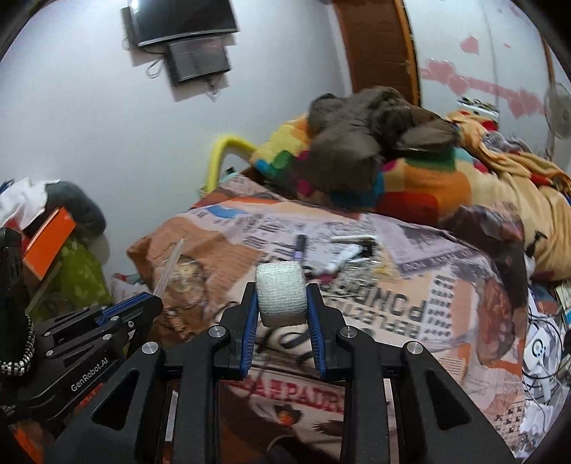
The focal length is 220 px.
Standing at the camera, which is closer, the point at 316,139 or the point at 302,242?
the point at 302,242

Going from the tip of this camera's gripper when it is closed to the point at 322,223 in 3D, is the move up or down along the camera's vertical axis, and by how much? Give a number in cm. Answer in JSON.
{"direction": "up", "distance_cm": 6.4}

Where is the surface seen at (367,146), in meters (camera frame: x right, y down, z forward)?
(0.197, -0.199, 0.430)

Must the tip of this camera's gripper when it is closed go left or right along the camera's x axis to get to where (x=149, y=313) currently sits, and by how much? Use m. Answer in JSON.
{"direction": "left", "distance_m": 0.101}

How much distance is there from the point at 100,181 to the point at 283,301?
4.005 ft

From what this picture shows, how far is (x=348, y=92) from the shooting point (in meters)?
2.32

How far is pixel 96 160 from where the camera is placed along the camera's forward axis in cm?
78.4

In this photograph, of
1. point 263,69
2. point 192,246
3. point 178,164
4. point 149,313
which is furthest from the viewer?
point 263,69

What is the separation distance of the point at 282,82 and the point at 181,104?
95.4cm

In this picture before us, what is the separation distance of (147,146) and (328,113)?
0.97 m

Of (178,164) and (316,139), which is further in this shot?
(178,164)

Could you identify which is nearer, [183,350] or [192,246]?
[183,350]

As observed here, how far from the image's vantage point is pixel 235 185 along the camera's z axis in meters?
0.80

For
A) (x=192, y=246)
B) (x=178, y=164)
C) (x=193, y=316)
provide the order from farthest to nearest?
(x=178, y=164) → (x=192, y=246) → (x=193, y=316)

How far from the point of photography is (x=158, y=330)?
1.443 feet

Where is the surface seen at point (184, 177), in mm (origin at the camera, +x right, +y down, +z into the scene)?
(-577, -356, 1226)

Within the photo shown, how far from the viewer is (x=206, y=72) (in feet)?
3.23

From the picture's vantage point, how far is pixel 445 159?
0.43m

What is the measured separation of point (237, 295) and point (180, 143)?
1.11 m

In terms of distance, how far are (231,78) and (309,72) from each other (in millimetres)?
1006

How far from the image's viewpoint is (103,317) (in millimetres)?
122

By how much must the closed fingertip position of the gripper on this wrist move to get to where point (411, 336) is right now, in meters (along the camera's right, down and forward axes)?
(0.189, 0.107, 0.121)

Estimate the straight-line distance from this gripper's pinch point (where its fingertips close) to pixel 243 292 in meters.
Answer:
0.28

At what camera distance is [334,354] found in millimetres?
67

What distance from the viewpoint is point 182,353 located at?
0.07 metres

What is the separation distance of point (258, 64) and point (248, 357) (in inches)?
72.74

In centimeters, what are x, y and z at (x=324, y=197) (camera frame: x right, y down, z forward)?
(13.9, -11.6, 64.4)
